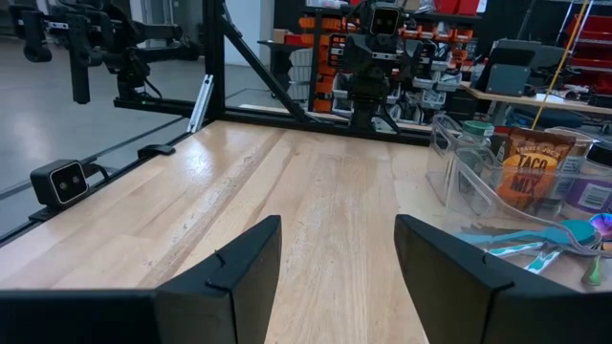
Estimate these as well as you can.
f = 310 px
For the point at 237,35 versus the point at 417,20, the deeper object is the point at 417,20.
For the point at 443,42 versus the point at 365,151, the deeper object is the point at 443,42.
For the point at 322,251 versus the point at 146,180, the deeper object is the point at 146,180.
